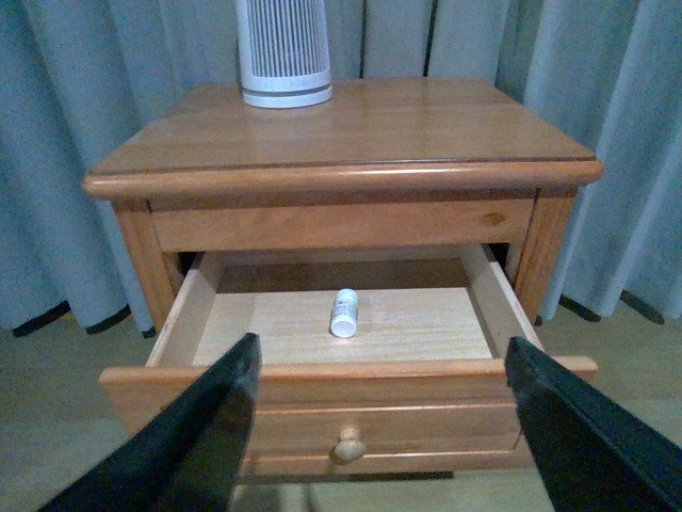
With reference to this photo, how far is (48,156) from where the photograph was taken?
2.312 feet

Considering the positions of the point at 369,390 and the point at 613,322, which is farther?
the point at 613,322

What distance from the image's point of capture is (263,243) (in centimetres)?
44.0

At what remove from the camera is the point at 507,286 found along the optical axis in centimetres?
45.5

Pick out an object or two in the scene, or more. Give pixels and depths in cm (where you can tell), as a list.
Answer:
- nightstand (353,124)
- medicine bottle (344,312): 48.5 cm

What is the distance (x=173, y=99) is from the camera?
0.694 meters

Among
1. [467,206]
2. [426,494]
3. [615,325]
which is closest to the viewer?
[467,206]

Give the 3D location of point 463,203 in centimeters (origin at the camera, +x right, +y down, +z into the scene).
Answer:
(12.0, -5.8, 41.8)

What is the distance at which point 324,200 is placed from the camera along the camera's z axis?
1.351 feet

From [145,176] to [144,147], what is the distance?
0.071m

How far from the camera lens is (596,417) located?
2.83 inches

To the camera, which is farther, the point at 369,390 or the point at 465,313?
the point at 465,313

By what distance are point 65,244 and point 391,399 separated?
70.4 centimetres

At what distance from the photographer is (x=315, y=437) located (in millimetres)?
356

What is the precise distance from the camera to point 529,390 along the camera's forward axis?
89 mm

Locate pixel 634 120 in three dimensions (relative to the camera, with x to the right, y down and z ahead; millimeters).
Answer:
(501, -242, 718)

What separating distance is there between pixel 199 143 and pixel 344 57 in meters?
0.356

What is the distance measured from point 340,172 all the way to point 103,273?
0.663 m
